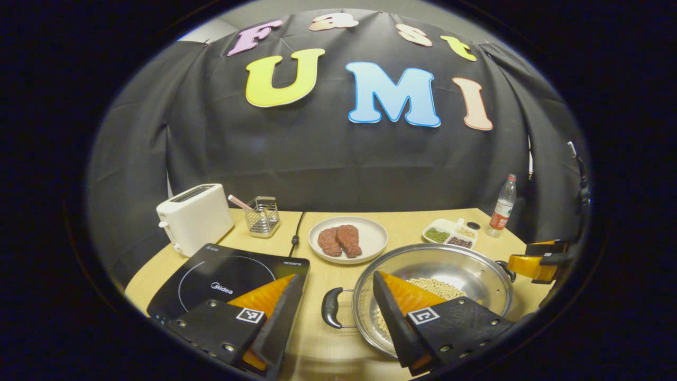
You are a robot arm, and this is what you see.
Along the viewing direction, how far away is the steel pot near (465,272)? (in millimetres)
The steel pot near (465,272) sits 245 millimeters from the camera.
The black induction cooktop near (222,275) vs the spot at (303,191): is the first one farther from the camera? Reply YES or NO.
NO.
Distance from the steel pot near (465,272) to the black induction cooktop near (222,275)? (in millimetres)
In the real scene, the black induction cooktop near (222,275) and the steel pot near (465,272) are separated by 493 millimeters, point to point.
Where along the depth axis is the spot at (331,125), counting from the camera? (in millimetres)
In this image, the depth of the spot at (331,125) is roughly 572 millimeters.
